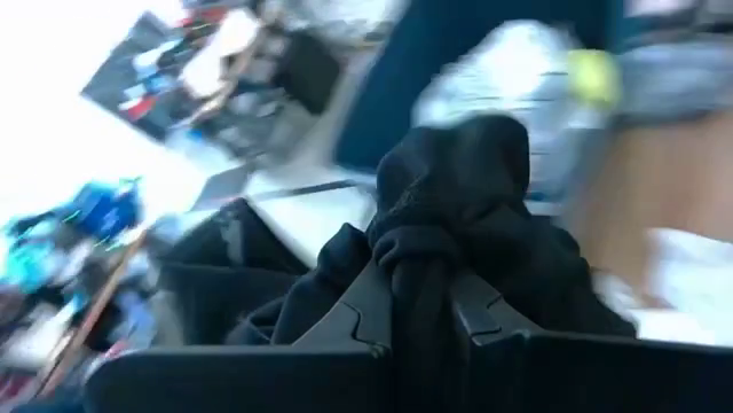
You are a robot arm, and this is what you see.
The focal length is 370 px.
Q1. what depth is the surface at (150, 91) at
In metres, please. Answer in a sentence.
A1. The photo places the surface at (150, 91) at a depth of 3.44 m.

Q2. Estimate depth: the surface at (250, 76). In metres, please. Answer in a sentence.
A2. The depth at the surface at (250, 76) is 3.58 m.

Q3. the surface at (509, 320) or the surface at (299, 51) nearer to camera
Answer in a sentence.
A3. Looking at the surface at (509, 320) and the surface at (299, 51), what sits nearer the lens is the surface at (509, 320).

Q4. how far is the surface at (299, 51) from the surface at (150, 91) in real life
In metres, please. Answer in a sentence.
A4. The distance from the surface at (150, 91) to the surface at (299, 51) is 1.46 m.

